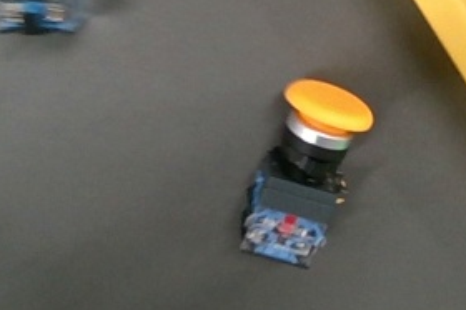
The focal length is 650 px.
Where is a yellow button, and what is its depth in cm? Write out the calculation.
Pixel: (327, 107)
Opposite edges: (286, 94), (371, 122)
Apparent size = √((371 - 286)² + (122 - 94)²) = 89 px
Real size ≈ 3.7 cm
Distance = focal length · real size / apparent size = 650 · 3.7 / 89 = 27.0 cm
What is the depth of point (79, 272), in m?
0.314
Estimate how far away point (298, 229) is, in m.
0.282
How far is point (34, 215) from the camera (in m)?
0.304
